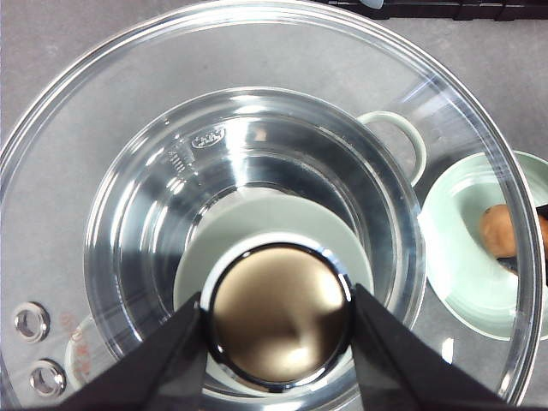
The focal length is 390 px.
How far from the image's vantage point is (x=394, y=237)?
0.953ft

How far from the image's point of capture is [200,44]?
447 mm

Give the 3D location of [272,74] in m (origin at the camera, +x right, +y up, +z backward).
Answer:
(-0.014, 0.152, -0.451)

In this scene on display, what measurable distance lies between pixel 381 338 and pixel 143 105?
1.338ft

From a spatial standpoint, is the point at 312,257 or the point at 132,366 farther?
the point at 312,257

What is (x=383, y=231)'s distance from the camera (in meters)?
0.292

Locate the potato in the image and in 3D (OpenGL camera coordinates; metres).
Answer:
[498, 230], at (0.212, -0.026, -0.389)

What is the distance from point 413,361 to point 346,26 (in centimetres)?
13.7

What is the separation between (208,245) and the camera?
0.130 metres

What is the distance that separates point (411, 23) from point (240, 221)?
451mm

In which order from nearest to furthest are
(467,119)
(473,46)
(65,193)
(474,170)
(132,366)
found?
(132,366), (467,119), (65,193), (474,170), (473,46)

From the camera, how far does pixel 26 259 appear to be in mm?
395

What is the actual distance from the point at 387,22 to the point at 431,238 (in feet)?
0.870

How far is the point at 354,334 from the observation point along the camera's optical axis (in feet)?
0.352

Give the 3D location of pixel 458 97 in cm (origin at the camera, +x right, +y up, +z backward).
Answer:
(7.6, 4.7, -17.2)

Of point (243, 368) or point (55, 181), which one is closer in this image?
point (243, 368)

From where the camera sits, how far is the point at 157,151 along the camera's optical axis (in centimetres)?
26.7

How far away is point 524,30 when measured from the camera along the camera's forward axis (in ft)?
1.605
